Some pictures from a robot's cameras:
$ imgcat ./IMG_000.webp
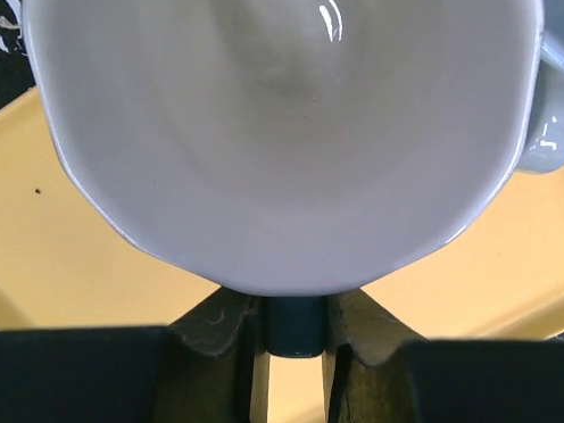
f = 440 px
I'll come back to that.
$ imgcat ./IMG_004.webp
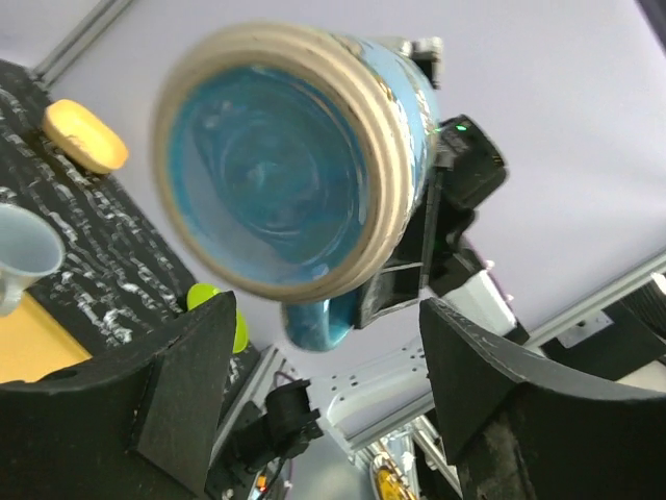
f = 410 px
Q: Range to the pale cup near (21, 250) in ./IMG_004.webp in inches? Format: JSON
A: {"estimate_in": 16.6}
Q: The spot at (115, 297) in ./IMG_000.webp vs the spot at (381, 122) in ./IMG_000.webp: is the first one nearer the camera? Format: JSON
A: {"estimate": false}
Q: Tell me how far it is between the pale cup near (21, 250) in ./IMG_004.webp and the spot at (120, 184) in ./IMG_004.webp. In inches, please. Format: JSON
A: {"estimate_in": 15.7}
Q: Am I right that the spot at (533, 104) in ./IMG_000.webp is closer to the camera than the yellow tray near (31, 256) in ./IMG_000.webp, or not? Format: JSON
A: {"estimate": true}
